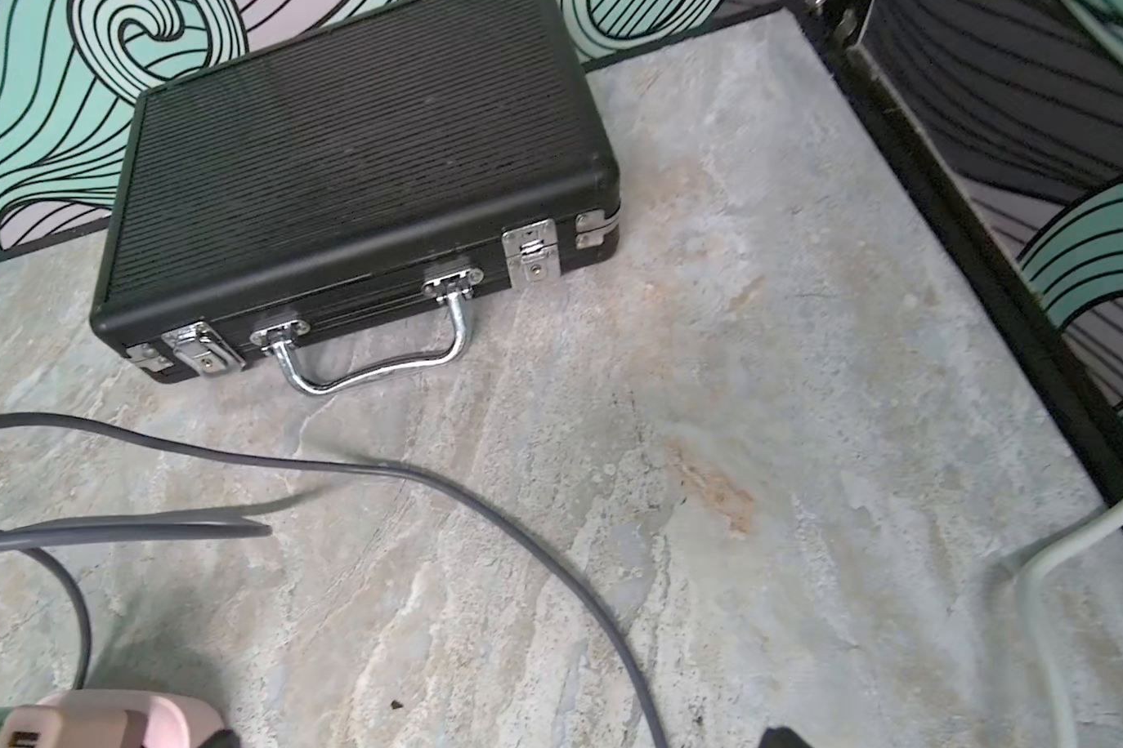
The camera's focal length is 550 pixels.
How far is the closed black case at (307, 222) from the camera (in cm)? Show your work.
Physical size ≈ 29.6 cm
Edge pixels: (93, 298), (600, 119)
Apparent size = √((600 − 93)² + (298 − 119)²) = 538 px
Depth = focal length × physical size ÷ apparent size = 550 × 29.6 ÷ 538 = 30.3 cm
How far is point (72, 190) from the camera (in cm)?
46.2
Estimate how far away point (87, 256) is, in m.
0.431
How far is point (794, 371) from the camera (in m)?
0.293
